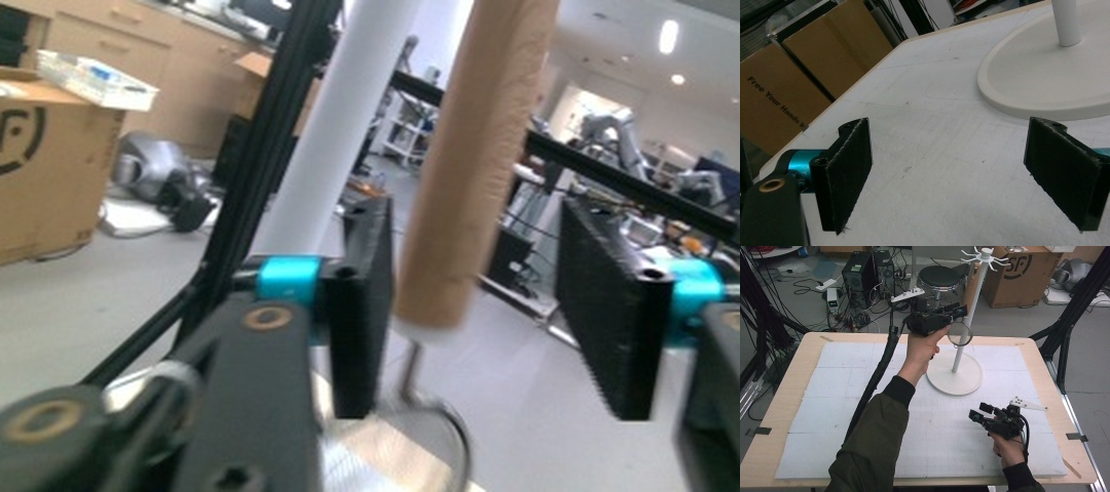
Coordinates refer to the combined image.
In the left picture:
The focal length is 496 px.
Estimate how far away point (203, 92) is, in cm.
282.2
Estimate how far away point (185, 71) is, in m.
2.666
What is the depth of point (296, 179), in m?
0.159
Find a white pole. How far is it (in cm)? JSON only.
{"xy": [370, 83], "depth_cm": 15.0}
